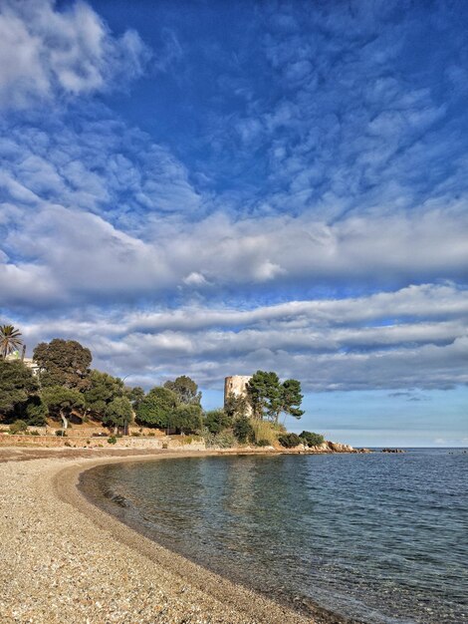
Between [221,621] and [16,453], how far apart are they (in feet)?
156

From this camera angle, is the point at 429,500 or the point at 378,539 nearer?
the point at 378,539

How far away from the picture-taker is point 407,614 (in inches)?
463

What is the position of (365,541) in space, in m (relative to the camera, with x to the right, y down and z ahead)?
(6.11, 10.62, 20.05)

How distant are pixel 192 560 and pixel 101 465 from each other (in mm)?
43291

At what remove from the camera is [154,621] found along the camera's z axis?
9242 mm

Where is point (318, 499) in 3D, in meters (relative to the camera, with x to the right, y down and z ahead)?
(6.48, 14.46, 33.38)

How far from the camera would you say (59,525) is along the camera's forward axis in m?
17.9

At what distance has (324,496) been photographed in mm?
35438

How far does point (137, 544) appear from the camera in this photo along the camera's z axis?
54.4 ft

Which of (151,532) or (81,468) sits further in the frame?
(81,468)

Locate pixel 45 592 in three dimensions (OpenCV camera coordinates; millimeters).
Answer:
(-4328, 6430, 9938)

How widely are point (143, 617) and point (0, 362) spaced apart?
62099 mm

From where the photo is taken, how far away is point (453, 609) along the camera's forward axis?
40.3ft

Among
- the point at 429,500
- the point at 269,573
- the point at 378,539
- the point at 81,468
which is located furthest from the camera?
the point at 81,468

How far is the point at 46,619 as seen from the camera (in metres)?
8.62

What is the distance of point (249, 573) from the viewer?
1446 centimetres

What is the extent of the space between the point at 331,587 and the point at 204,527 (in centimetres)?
932

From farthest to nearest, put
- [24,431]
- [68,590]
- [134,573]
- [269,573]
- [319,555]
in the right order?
[24,431], [319,555], [269,573], [134,573], [68,590]

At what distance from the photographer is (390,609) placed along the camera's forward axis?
39.7ft

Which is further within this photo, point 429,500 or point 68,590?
point 429,500

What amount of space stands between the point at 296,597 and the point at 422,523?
16840 millimetres

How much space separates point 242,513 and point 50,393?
63662 millimetres
